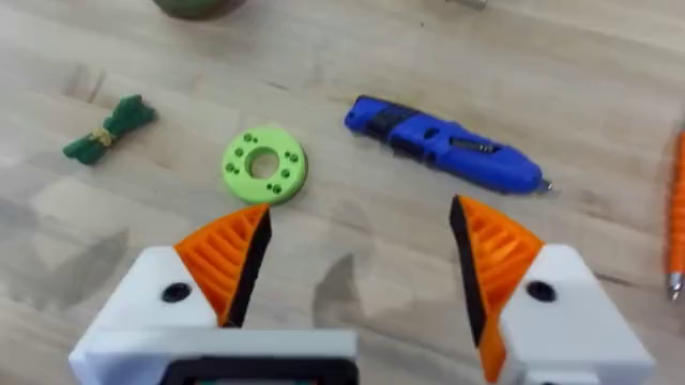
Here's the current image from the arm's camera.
Estimate how far from the lens the point at <594, 103> is. Tell me briefly.
Answer:
Around 44.5cm.
Need depth of the point at <434, 209> from the camera. Tell me briefly.
Answer:
Approximately 41.8cm.
Give the depth of the point at <396, 279> relative to the camera. Tell me briefly.
Answer:
Approximately 40.0cm.
